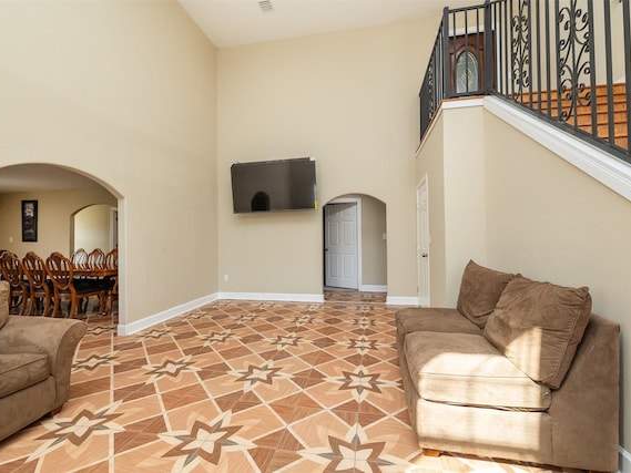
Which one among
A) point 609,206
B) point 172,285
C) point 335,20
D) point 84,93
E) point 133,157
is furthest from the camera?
point 335,20

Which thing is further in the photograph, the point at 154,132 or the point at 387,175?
the point at 387,175

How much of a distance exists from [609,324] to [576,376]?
0.28 metres

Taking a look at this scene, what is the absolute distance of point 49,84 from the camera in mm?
2859

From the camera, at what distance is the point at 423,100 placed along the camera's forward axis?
15.7 ft

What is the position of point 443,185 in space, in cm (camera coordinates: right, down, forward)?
(132, -53, 326)

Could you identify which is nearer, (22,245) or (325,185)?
(325,185)

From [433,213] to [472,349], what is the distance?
236cm

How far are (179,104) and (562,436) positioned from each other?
551 cm

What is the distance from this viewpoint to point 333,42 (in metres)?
5.69

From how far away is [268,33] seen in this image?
5692 mm

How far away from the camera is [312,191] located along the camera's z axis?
541 cm

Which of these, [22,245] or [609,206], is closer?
[609,206]

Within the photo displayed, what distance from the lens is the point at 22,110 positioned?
2617 mm

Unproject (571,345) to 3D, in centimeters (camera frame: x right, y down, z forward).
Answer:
(117, 50, 144)

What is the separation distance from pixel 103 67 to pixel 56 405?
340 centimetres

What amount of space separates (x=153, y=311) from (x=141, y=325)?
27 centimetres

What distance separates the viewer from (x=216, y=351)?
314 cm

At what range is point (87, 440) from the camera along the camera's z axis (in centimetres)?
173

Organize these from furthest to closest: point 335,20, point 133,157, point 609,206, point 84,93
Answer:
point 335,20 > point 133,157 > point 84,93 > point 609,206

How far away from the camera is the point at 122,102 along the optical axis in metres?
3.70

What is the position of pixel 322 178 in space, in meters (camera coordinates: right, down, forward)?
(0.11, -1.05, 5.66)

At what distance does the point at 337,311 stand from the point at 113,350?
297 cm
